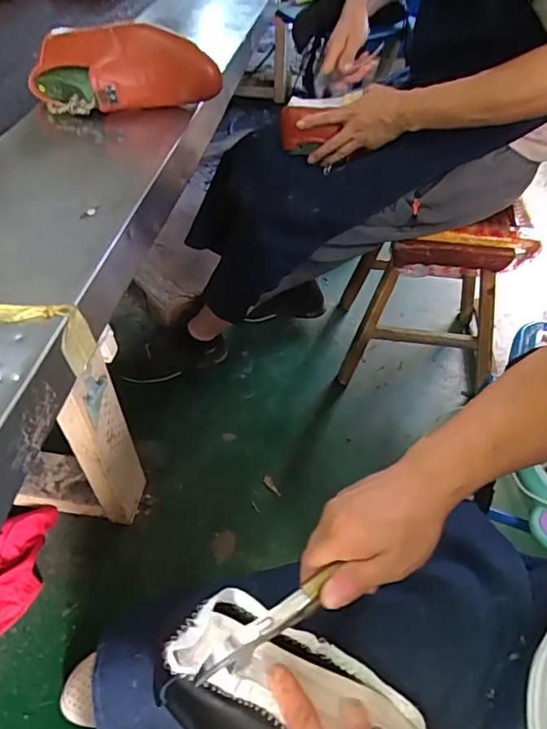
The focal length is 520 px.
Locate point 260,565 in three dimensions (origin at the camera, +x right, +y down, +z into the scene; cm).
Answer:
(-2.4, 38.7, 100.6)

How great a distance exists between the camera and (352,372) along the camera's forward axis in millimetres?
1280

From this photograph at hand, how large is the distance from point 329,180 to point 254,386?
0.54 metres

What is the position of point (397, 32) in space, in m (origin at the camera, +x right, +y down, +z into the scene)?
(0.297, -0.793, 1.252)

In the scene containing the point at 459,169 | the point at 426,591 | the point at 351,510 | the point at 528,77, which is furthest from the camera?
the point at 459,169

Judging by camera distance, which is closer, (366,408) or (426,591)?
(426,591)

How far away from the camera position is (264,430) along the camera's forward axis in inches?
47.79

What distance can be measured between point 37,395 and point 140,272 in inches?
41.72

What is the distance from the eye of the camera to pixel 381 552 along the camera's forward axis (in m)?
0.37

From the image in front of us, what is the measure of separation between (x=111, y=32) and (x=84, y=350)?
47.5 cm

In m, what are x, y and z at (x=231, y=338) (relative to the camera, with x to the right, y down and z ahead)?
(-0.110, -0.069, 1.375)

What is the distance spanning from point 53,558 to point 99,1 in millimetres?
1210

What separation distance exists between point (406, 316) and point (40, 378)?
123.8 centimetres

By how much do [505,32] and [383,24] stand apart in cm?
36.3

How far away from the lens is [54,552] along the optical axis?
3.315 ft

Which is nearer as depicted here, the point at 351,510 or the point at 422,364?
the point at 351,510

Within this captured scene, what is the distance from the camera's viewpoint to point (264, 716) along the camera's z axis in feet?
1.18

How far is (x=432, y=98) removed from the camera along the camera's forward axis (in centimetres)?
82.2

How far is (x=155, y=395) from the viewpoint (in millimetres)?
1251

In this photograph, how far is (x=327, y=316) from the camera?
4.689 feet

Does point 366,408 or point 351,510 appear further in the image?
point 366,408

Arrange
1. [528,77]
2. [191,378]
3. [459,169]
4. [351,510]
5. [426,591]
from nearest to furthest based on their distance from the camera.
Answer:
[351,510], [426,591], [528,77], [459,169], [191,378]

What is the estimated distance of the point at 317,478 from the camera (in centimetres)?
112.4
